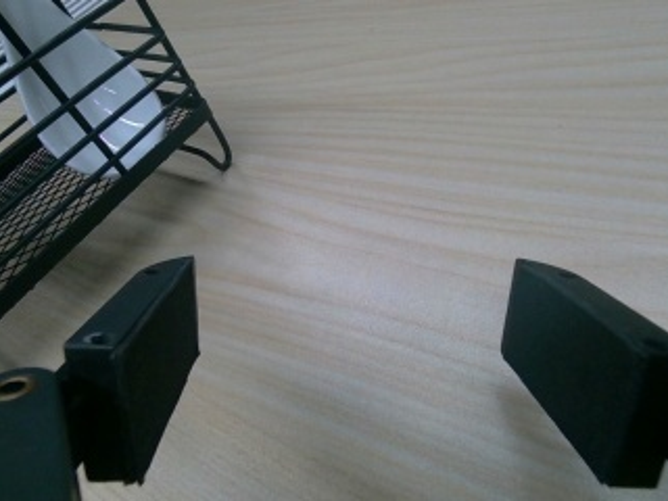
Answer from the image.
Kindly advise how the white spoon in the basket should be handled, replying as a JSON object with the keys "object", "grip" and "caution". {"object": "white spoon", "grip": "Hold it gently but firmly by the handle.", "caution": "Lift it clear of the basket wires without knocking or forcing it."}
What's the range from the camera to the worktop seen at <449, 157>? about 16.7 centimetres
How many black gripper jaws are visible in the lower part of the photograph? Two jaws.
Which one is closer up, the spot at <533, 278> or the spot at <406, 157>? the spot at <533, 278>
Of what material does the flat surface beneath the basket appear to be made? The surface appears to be made of pale wood or a wood-effect laminate.
